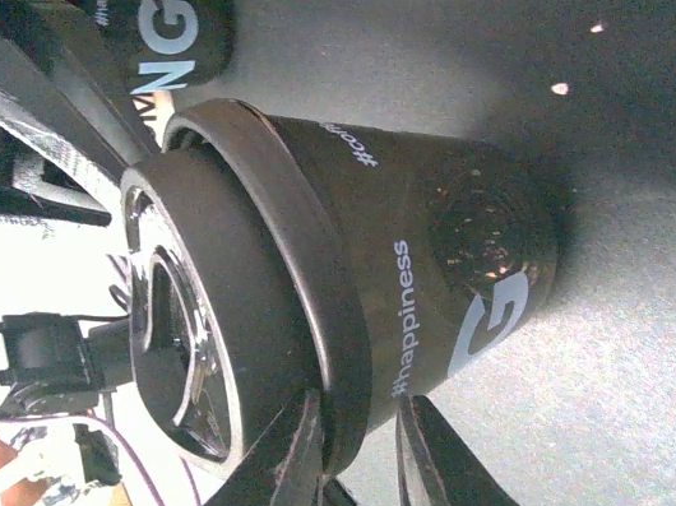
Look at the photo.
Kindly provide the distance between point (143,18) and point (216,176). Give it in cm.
20.9
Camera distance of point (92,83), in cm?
14.5
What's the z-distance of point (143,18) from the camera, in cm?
25.4
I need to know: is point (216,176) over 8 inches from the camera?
No
